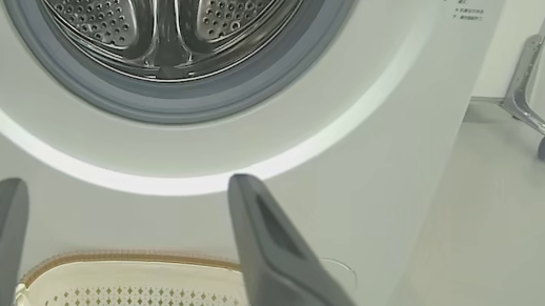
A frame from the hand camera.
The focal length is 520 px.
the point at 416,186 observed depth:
62.3 centimeters
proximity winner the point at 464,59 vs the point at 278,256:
the point at 278,256
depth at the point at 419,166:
60.9 centimeters
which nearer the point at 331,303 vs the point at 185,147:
the point at 331,303
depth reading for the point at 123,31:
49.9 centimeters
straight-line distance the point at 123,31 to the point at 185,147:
14.1 centimeters
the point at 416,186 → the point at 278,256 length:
55.3 centimeters
